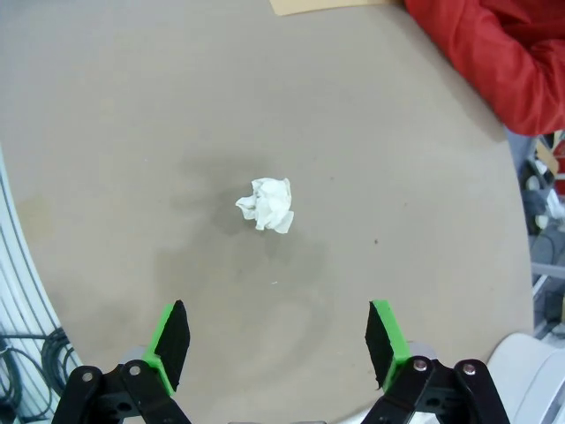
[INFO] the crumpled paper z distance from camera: 26.7 centimetres
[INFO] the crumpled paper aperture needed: 5.0 centimetres
